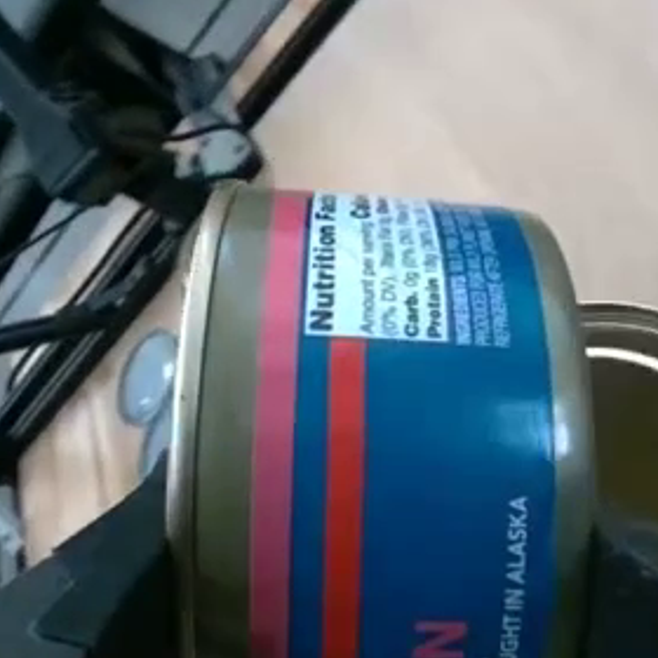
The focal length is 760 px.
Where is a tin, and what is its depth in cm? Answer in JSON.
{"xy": [381, 438], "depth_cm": 8.0}
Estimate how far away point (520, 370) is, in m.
0.084
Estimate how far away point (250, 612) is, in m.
0.081
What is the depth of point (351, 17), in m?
0.383
